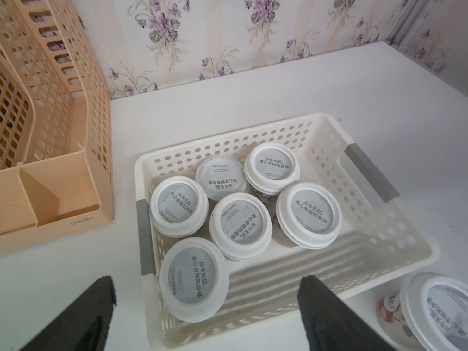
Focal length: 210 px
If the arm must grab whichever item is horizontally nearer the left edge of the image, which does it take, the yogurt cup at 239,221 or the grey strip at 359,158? the yogurt cup
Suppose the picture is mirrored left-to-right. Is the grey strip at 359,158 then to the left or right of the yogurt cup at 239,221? left
